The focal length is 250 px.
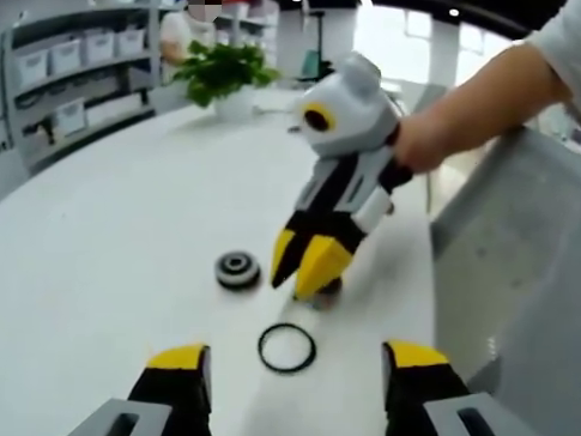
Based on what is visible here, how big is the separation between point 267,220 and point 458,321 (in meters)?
0.262

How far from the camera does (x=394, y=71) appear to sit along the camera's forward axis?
4.019 meters

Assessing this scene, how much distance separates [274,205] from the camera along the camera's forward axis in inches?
13.95

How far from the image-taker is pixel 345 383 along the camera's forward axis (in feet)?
0.499

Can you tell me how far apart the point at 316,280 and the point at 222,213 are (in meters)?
0.205

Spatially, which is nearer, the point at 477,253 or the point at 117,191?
the point at 477,253

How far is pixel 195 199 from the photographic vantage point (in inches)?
14.66

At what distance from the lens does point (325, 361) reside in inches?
6.66

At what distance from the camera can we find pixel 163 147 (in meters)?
0.623

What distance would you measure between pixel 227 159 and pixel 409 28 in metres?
5.177

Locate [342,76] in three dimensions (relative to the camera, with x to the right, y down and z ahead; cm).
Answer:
(4.0, -11.2, 17.5)

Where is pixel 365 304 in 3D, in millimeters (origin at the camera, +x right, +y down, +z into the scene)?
(68, 78, 213)

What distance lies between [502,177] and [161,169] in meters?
0.592

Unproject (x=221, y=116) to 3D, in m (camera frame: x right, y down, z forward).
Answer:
(-0.243, -0.357, 0.822)

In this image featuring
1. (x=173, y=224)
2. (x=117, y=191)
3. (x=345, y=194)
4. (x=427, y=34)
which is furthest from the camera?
(x=427, y=34)

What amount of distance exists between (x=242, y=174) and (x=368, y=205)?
0.315 meters

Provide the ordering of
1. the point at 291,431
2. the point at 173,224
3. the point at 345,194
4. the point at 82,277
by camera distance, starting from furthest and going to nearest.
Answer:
the point at 173,224 > the point at 82,277 > the point at 345,194 > the point at 291,431

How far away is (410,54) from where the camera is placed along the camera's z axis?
12.238 feet

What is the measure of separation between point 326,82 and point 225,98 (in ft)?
2.309

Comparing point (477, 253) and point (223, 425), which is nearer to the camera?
point (223, 425)

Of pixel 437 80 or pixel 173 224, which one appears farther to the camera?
pixel 437 80

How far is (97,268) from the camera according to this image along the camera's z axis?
24.0 centimetres

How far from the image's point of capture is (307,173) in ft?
1.470
